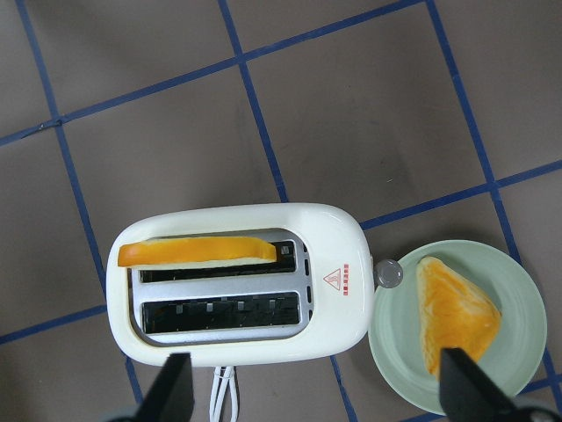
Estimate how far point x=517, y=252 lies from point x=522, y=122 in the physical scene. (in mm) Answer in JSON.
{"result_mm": 153}

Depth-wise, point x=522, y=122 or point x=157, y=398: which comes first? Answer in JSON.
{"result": "point x=157, y=398"}

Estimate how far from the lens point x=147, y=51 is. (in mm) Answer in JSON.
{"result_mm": 505}

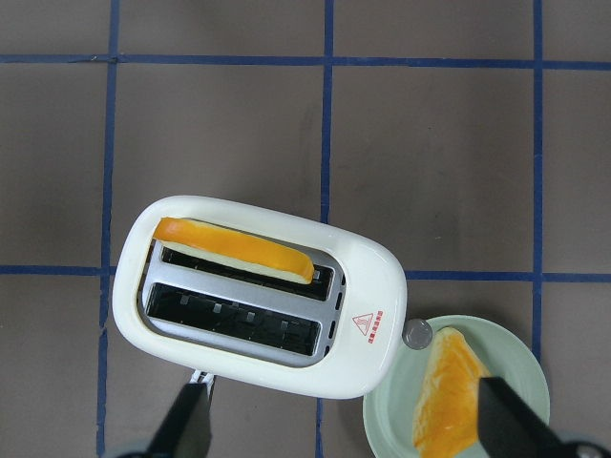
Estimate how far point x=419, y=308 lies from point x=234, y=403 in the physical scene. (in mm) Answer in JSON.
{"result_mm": 231}

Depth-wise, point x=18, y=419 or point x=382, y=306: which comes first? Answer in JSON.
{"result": "point x=382, y=306"}

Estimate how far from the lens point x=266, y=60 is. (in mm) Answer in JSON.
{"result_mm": 500}

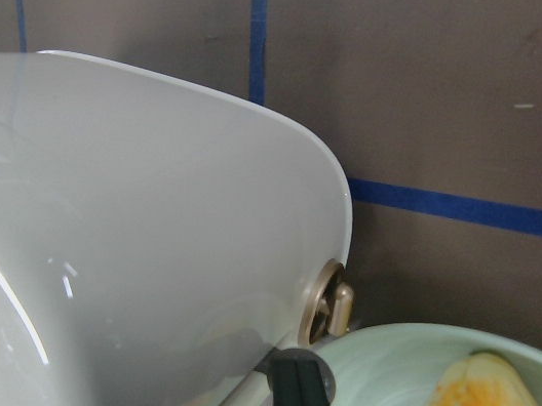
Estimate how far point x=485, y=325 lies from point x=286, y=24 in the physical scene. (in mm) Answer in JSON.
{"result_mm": 164}

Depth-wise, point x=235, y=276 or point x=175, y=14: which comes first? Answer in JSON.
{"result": "point x=235, y=276"}

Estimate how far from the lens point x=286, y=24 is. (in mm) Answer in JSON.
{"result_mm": 234}

